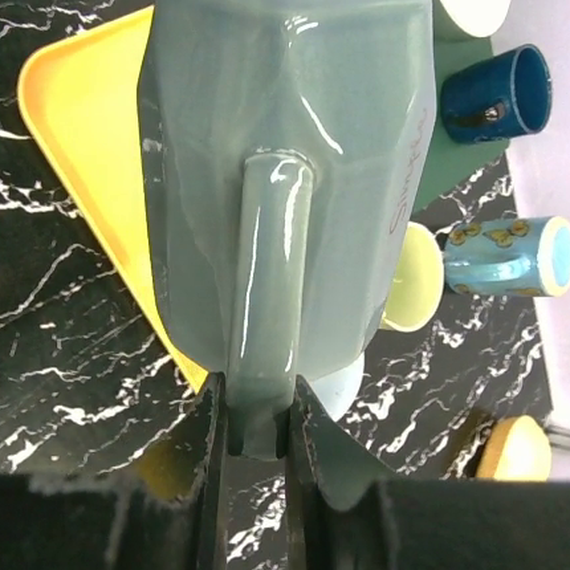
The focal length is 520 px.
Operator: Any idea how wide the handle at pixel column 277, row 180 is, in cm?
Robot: About 1.4cm.
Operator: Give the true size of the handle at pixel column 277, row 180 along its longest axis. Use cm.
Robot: About 6.9cm.
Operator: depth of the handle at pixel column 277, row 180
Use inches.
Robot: About 4.2in.
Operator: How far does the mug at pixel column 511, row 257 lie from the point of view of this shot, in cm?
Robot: About 52.9cm.
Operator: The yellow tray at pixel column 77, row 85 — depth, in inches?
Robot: About 12.9in.
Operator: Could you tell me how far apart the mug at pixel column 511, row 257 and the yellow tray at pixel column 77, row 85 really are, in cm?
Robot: About 43.2cm.
